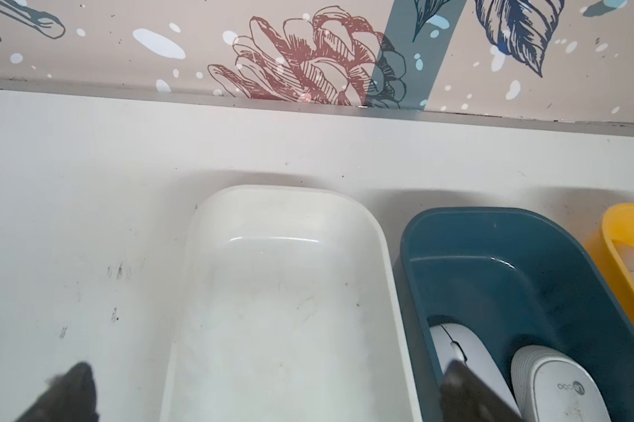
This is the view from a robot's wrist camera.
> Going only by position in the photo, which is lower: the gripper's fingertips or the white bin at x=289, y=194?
the gripper's fingertips
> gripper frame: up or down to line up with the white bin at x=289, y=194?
down
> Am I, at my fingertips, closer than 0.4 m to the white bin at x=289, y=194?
yes
